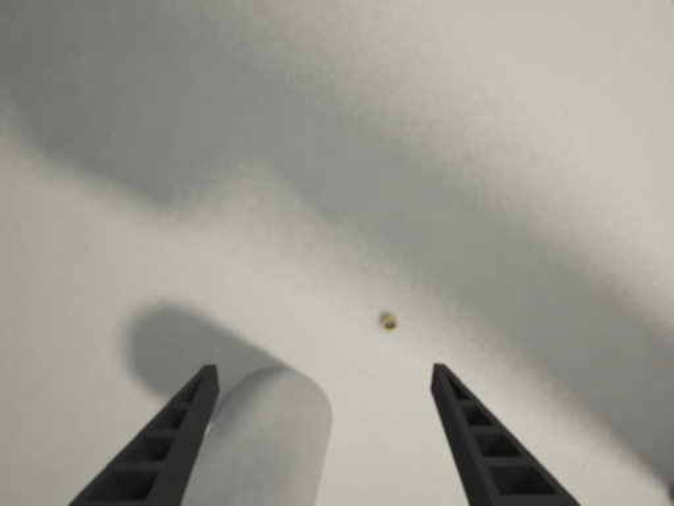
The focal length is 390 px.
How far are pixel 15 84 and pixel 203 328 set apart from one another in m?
0.199

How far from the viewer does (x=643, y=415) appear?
0.820 ft

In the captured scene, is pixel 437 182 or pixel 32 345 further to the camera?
pixel 32 345

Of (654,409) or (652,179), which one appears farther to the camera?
(654,409)

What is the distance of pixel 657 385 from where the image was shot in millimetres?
244

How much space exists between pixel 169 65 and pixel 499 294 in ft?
0.807

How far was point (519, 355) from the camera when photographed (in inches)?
9.87

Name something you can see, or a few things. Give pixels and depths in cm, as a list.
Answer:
- nut (390, 327): 25.4 cm
- mug (265, 444): 20.7 cm

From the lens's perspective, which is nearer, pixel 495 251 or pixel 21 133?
pixel 495 251

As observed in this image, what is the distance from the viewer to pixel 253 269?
260 mm

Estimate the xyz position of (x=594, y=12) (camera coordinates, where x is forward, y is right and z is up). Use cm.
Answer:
(19.8, 13.2, 12.3)

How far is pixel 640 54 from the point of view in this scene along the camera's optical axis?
0.657ft

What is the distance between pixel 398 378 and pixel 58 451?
0.295m

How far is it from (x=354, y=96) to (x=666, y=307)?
0.224 m

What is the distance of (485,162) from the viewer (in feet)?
0.733

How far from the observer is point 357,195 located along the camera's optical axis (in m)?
0.238

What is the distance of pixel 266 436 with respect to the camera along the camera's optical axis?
0.695 ft

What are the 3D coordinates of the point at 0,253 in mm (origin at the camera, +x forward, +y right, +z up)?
(283, -246, 0)
